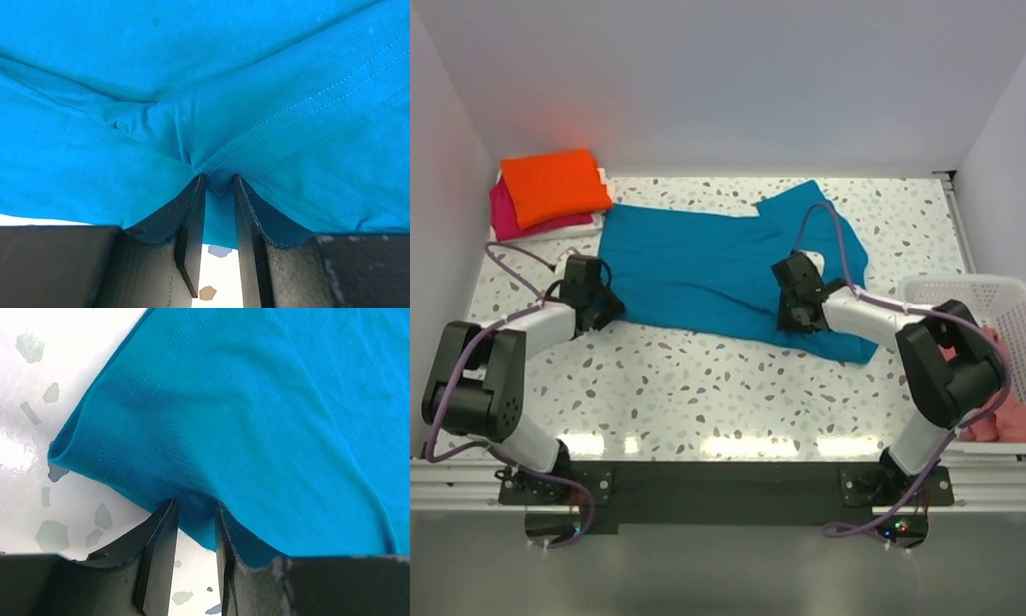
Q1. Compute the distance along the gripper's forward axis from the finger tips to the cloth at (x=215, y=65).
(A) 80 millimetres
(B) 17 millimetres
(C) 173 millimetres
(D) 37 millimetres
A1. D

